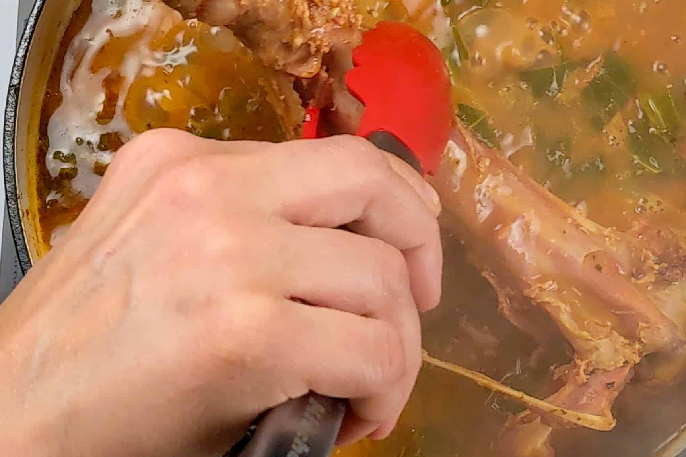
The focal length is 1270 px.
**How far from the camera would you say the red kitchen utensil at <399, 94> is in centimeters?**
39.1

**How far from the camera would you say the chopped green onion at <609, 89> is in centimeters?**
43.6

**what length is the chopped green onion at <609, 89>
Measure in centimeters.**
2.6

